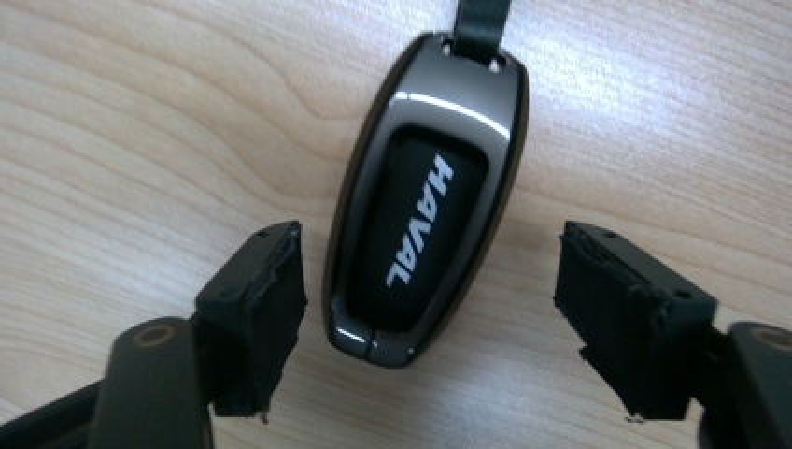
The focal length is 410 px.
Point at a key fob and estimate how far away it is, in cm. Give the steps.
Location: (438, 150)
Opposite edges: (369, 359), (468, 61)
Size in pixels = sqrt((468 - 369)^2 + (359 - 61)^2) = 314 px
True size ≈ 8.3 cm
Depth = focal length * true size / size in pixels = 410 * 8.3 / 314 = 10.8 cm
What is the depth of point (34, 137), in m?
0.13
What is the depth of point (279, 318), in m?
0.08
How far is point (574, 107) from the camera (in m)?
0.11
